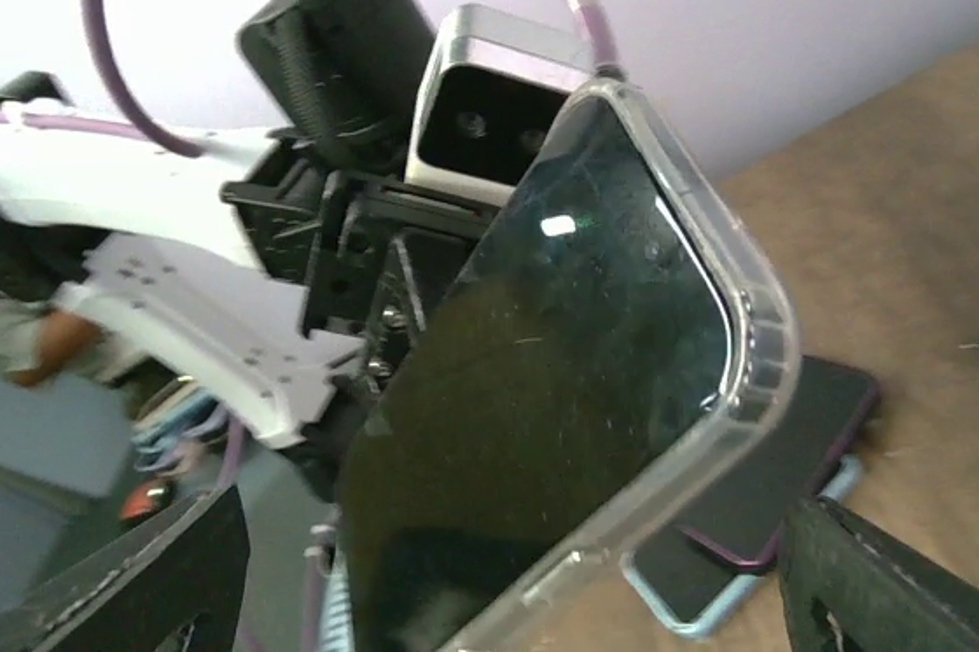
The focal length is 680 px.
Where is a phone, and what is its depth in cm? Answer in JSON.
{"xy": [733, 520], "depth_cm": 41.5}
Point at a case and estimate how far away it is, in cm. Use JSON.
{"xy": [764, 366], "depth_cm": 8.5}
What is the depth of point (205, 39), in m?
0.68
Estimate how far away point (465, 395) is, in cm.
14.6
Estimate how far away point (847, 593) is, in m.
0.08
